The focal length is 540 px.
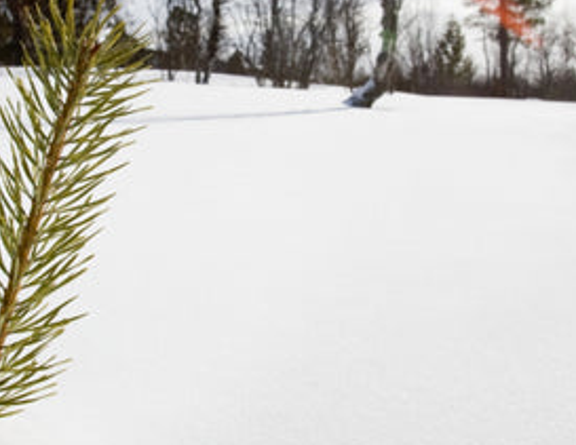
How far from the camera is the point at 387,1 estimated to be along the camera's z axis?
7.97m

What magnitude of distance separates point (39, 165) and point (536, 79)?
114 ft

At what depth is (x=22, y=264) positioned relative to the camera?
0.93 metres

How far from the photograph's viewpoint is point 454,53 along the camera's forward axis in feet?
109

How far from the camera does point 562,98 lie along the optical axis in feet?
92.3

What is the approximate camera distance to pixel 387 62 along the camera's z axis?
782 centimetres

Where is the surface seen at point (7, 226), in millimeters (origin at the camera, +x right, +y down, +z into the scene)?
(-386, -1, 934)

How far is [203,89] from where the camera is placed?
8.04 metres

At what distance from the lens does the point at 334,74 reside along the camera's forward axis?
29.3 metres

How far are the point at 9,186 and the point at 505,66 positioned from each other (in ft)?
80.1

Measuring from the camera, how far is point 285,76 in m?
26.0

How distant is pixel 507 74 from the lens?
23.8m

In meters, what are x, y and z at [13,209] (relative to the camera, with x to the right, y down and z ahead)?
(-0.37, -0.03, 0.91)

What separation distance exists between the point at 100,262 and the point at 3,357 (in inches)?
37.4

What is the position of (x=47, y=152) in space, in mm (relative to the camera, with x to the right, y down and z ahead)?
(-329, -107, 902)

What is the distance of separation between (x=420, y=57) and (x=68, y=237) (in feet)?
112

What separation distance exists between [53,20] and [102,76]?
0.42 feet
